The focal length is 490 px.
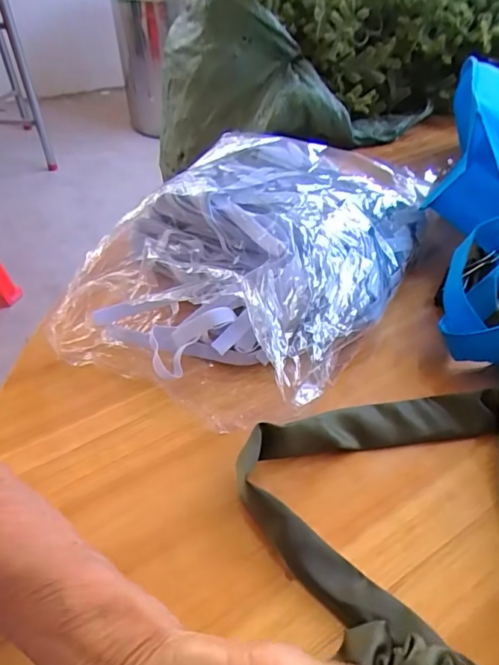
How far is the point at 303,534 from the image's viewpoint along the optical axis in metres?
0.280

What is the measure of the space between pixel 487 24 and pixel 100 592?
30.19 inches

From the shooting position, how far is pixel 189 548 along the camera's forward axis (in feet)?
0.962

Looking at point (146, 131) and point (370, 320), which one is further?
point (146, 131)

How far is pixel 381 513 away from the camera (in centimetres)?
30.6

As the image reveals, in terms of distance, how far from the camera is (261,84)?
66.4cm

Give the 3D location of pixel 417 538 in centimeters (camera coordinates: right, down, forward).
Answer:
(10.2, 12.5, 29.6)

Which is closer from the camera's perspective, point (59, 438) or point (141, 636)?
point (141, 636)

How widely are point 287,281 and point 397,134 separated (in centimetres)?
42.8

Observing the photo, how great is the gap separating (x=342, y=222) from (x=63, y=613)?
1.066ft

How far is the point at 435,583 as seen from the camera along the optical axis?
0.279 meters

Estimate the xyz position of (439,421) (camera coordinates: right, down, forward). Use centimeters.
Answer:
(13.5, 6.3, 34.6)

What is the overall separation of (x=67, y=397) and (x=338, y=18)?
0.605 metres

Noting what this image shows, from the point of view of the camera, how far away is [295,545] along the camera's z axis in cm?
27.8

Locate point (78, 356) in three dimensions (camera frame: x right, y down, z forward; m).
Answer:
(-0.138, 0.020, 0.394)

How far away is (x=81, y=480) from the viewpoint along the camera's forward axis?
0.320 meters

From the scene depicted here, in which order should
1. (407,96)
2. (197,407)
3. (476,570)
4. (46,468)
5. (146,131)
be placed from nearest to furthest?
(476,570) < (46,468) < (197,407) < (407,96) < (146,131)

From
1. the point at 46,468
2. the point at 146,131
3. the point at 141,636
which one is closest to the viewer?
the point at 141,636

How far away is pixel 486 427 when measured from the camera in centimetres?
34.2

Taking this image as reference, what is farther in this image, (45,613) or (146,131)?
(146,131)

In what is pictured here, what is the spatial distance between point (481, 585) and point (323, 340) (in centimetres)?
16.8

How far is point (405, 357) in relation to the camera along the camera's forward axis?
395 mm

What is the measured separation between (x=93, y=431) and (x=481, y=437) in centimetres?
27.3
